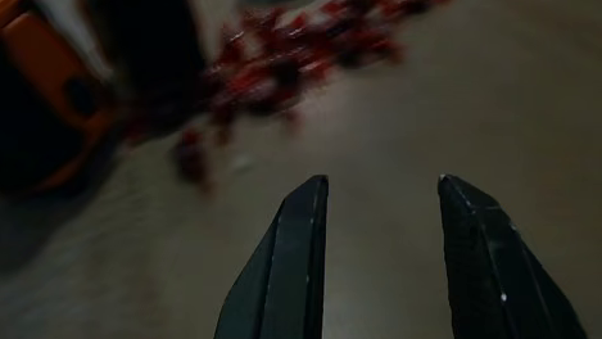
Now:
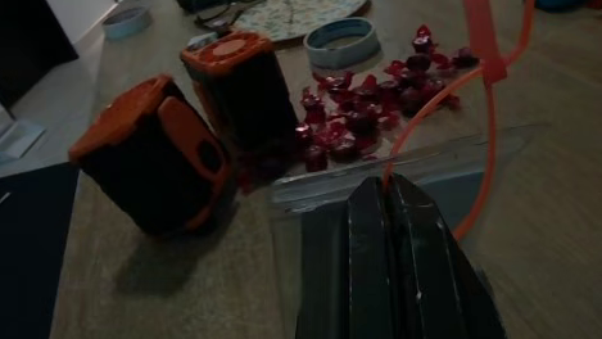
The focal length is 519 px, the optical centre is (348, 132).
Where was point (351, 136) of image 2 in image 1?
[270, 84]
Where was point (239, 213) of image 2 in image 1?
[118, 172]
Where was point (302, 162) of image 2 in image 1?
[206, 112]
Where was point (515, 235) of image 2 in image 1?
hidden
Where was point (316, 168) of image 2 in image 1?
[222, 121]
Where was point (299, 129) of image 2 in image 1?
[208, 71]
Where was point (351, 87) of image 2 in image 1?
[278, 26]
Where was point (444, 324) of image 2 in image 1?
on the gripper
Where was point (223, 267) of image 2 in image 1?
[86, 240]
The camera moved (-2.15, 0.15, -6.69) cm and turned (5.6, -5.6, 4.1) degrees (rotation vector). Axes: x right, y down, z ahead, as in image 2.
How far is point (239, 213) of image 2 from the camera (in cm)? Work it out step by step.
Same point in image 1: (118, 172)
Lens distortion: small
Corrected for the turn = (118, 172) rotated by (-5.6, 5.6, -4.1) degrees = (179, 235)
Disparity in x = 179 - 239 = -60 px
Pixels from centre = 179 - 348 = -169 px
Depth = (focal length * move right - pixels from centre * move ahead) / disparity = (519 * (-2.15) - (-169) * (-6.69)) / (-60) = (-1115.85 - 1130.61) / (-60) = -2246.46 / (-60) = 37.4 cm
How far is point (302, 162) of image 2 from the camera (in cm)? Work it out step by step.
Same point in image 1: (206, 112)
Lens distortion: small
Corrected for the turn = (206, 112) rotated by (-5.6, 5.6, -4.1) degrees = (260, 171)
Disparity in x = 260 - 302 = -42 px
Pixels from centre = 260 - 348 = -88 px
Depth = (focal length * move right - pixels from centre * move ahead) / disparity = (519 * (-2.15) - (-88) * (-6.69)) / (-42) = (-1115.85 - 588.72) / (-42) = -1704.57 / (-42) = 40.6 cm
